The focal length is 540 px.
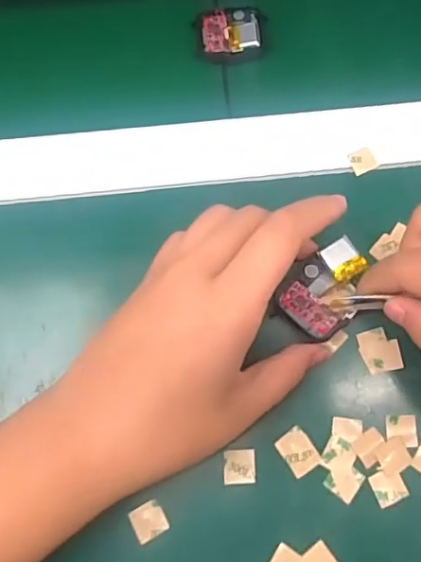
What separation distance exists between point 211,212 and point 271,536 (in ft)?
0.518

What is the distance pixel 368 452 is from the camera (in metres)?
0.272

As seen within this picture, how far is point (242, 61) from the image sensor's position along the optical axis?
1.078 feet

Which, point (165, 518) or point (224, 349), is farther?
point (165, 518)

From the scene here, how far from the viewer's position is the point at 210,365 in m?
0.225

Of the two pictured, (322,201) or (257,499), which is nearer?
(322,201)

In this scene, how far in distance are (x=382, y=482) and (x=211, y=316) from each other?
12.7cm

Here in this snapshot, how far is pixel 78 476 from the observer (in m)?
0.224

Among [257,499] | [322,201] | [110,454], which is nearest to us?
[110,454]

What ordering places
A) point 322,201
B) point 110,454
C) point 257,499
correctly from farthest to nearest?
1. point 257,499
2. point 322,201
3. point 110,454

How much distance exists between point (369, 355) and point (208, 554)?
12.3 centimetres

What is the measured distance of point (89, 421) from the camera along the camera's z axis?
0.226 metres

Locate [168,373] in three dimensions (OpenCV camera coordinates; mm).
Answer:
(-16, 36, 226)

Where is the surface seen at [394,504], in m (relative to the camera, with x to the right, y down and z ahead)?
(0.089, 0.107, 0.268)

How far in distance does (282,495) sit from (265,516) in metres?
0.012

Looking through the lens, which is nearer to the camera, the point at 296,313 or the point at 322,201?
the point at 322,201

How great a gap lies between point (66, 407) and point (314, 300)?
0.129m

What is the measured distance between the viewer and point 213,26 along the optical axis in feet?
1.093

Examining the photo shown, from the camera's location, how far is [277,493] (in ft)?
0.902

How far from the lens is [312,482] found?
274 millimetres

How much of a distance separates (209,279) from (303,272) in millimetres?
76

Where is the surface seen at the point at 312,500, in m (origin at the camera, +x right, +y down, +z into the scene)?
(0.050, 0.105, 0.273)

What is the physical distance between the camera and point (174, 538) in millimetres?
278
